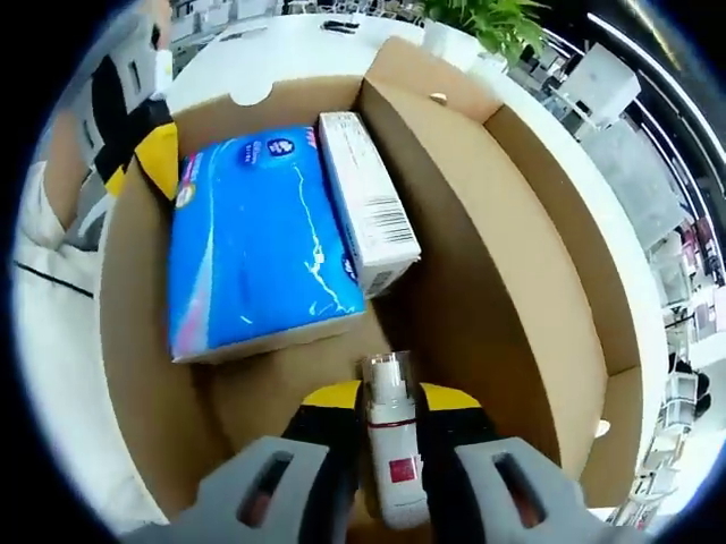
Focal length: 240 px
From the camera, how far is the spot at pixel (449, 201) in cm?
~9.5 cm
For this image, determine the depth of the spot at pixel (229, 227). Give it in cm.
~9.5 cm
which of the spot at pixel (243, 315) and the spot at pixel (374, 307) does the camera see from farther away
the spot at pixel (374, 307)
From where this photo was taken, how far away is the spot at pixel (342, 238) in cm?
~11.2 cm
